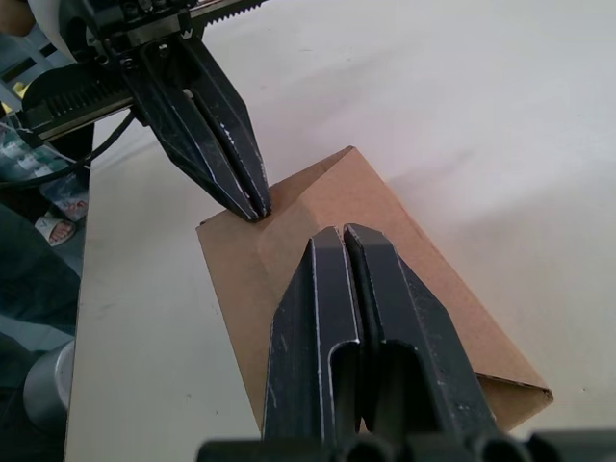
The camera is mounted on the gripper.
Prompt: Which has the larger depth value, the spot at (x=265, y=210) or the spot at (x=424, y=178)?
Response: spot at (x=424, y=178)

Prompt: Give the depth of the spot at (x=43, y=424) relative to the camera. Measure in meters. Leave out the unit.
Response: 0.270

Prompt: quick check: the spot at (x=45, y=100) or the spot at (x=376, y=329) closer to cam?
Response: spot at (x=376, y=329)

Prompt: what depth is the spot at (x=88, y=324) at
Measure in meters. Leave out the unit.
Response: 0.206

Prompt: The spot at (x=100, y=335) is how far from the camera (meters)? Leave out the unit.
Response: 0.200

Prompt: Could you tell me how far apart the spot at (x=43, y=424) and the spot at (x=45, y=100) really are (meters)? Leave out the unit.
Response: 0.250

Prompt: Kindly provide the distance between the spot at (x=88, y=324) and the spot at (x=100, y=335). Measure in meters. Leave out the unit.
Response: 0.013

